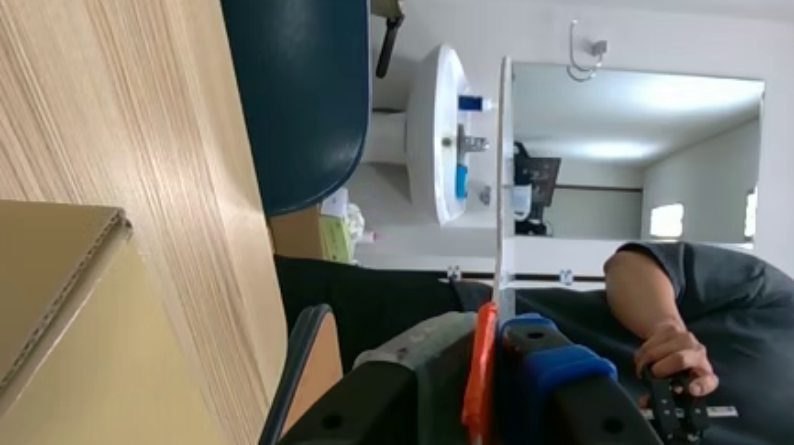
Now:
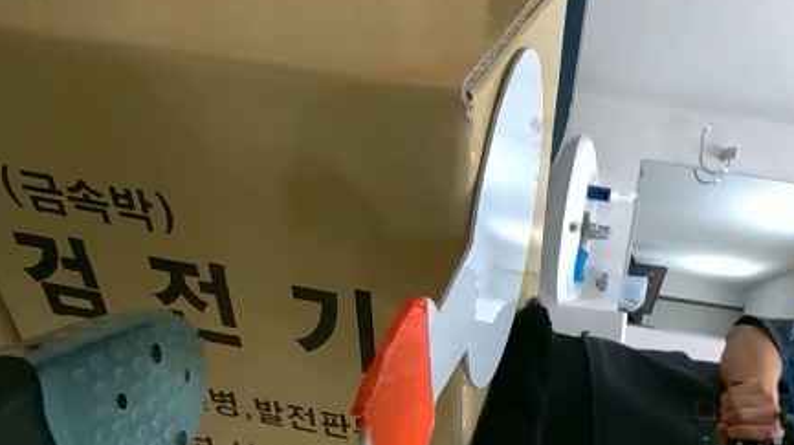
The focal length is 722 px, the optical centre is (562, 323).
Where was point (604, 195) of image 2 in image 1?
[476, 104]
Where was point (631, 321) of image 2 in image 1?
[521, 230]
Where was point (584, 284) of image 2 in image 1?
[467, 199]
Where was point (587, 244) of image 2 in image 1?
[465, 158]
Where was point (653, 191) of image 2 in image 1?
[527, 93]
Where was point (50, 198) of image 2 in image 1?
out of view
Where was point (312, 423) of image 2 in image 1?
out of view
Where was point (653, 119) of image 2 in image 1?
[518, 17]
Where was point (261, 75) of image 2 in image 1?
out of view
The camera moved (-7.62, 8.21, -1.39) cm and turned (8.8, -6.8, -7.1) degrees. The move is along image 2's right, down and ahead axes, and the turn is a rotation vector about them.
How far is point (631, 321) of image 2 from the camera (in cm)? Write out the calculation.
In image 1: (521, 230)
Lens distortion: small
Without the rotation = (521, 230) rotated by (-8.8, 6.8, 7.1) degrees = (612, 342)
Parallax in y = 342 - 321 = 21 px
Pixels from centre = 342 - 323 = 19 px
Depth = (focal length × move down - pixels from centre × move ahead) / parallax = (722 × 8.21 - 19 × (-1.39)) / 21 = (5927.62 - (-26.41)) / 21 = 5954.03 / 21 = 283.5 cm
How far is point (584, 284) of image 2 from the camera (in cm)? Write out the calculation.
In image 1: (467, 199)
Lens distortion: small
Without the rotation = (467, 199) rotated by (-8.8, 6.8, 7.1) degrees = (563, 306)
Parallax in y = 306 - 284 = 22 px
Pixels from centre = 306 - 323 = -17 px
Depth = (focal length × move down - pixels from centre × move ahead) / parallax = (722 × 8.21 - (-17) × (-1.39)) / 22 = (5927.62 - 23.63) / 22 = 5903.99 / 22 = 268.4 cm
